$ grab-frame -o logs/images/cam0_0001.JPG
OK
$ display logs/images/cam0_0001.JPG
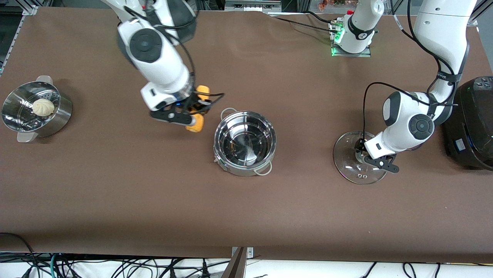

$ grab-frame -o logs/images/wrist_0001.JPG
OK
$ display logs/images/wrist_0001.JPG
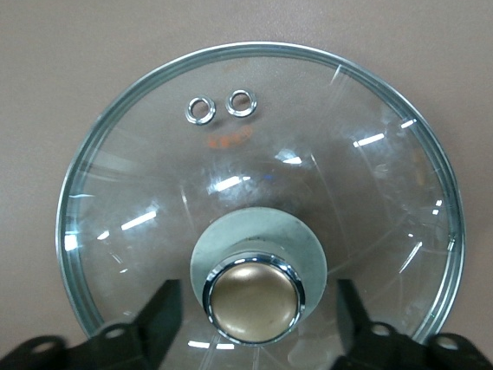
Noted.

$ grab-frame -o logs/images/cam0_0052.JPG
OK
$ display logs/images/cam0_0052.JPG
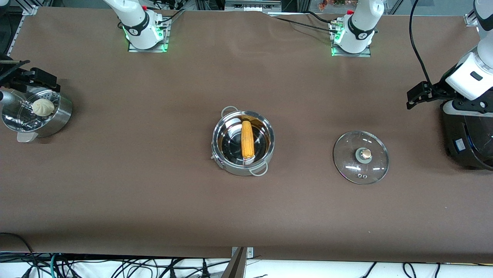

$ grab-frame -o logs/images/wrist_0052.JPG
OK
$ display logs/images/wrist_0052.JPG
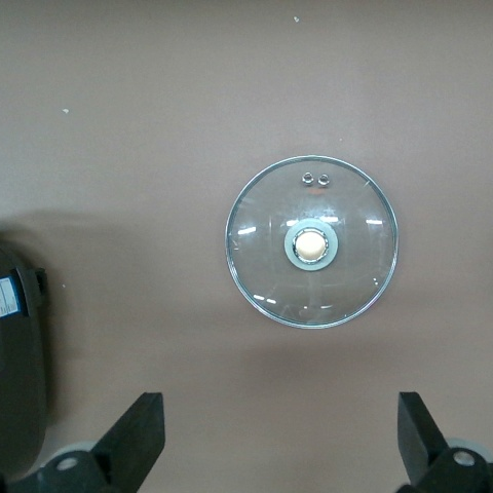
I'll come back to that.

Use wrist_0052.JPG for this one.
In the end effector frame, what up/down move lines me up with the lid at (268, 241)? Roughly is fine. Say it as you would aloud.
Four centimetres up
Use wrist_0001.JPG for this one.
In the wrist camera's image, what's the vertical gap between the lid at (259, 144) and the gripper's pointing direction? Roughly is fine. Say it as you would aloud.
Seven centimetres up
